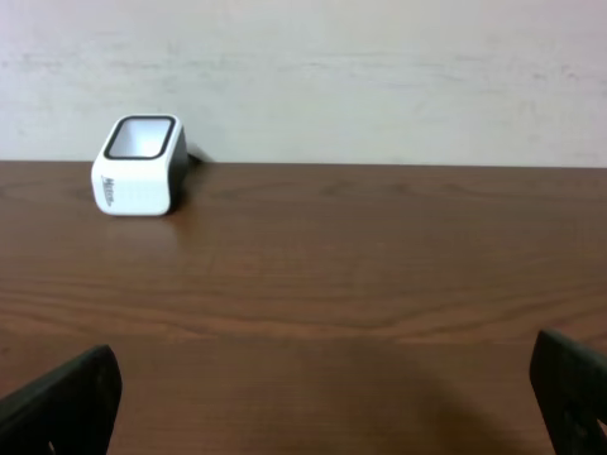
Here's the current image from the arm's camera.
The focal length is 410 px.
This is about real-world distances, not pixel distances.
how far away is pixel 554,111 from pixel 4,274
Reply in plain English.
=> Between pixel 4,274 and pixel 554,111, the distance is 68.1 cm.
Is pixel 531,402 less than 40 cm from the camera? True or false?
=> true
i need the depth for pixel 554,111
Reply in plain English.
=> Relative to the camera, pixel 554,111 sits at a depth of 55.2 cm.
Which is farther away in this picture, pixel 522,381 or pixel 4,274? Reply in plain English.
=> Between pixel 522,381 and pixel 4,274, the greater distance from the camera belongs to pixel 4,274.
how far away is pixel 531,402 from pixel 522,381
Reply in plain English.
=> The vector from pixel 522,381 to pixel 531,402 has a length of 1.7 cm.
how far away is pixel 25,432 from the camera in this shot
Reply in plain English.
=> The camera sees pixel 25,432 at a depth of 6.8 cm.
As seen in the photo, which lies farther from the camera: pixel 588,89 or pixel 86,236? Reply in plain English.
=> Between pixel 588,89 and pixel 86,236, the greater distance from the camera belongs to pixel 588,89.
